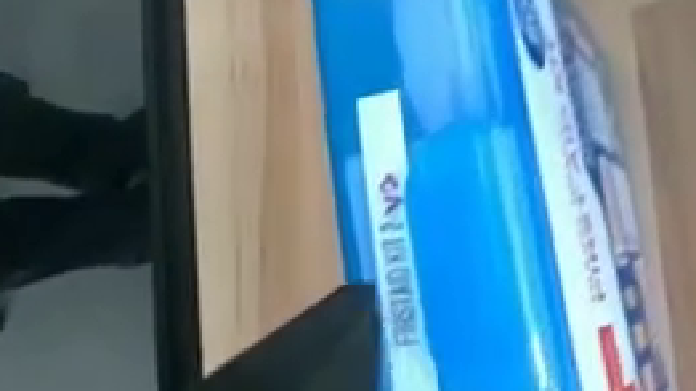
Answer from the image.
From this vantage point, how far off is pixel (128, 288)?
~1373 mm.
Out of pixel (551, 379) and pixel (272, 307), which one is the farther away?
Pixel (272, 307).
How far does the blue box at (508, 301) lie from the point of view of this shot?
~156 mm.
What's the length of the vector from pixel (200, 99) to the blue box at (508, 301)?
~236 mm.
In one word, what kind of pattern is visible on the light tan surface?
Woodgrain
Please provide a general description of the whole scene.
A glossy, bright blue item bearing a narrow white label rests on a light tan surface with a dark edge. A black object is visible at the bottom, and a white area with printed markings lies along the right side of the blue item. Dark shapes appear against a grey background at the left.
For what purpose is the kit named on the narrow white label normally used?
Treating minor injuries
